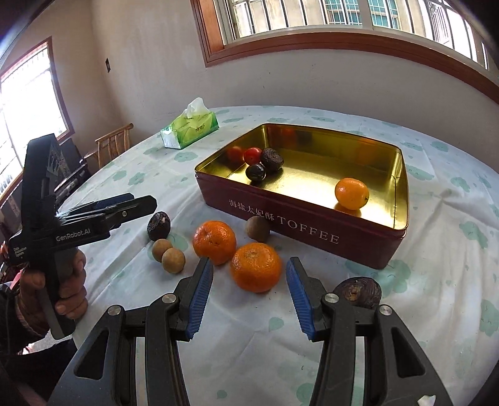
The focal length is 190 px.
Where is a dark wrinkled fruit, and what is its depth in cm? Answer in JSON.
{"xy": [158, 227], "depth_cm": 20.7}
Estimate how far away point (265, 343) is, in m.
0.12
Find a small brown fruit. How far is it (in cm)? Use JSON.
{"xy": [174, 258], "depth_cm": 17.0}
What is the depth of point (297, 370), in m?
0.10
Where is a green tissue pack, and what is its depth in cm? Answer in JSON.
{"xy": [196, 121], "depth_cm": 43.4}
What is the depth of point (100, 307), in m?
0.15
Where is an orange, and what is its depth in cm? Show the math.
Pixel: (255, 265)
Edges: (232, 259), (280, 275)
Span in pixels = √((280 - 232)² + (275 - 259)²) = 51 px
Physical span ≈ 4.0 cm
Depth = focal length · physical span / span in pixels = 190 · 4.0 / 51 = 14.9 cm
